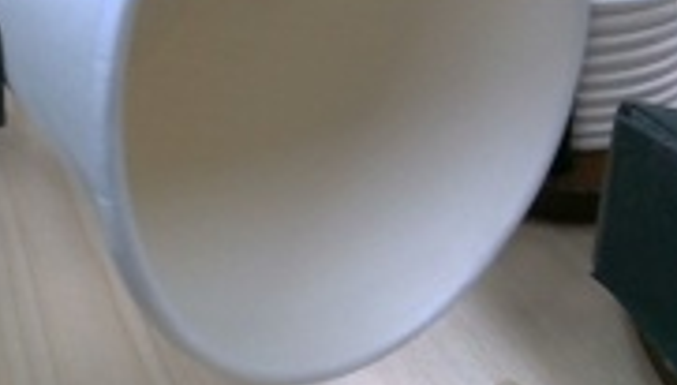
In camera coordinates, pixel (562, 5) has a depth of 11cm.
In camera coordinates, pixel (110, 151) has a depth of 7cm.
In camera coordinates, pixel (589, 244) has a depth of 21cm.
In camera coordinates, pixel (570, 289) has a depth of 20cm.
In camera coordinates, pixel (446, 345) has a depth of 19cm.
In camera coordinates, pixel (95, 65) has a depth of 7cm.
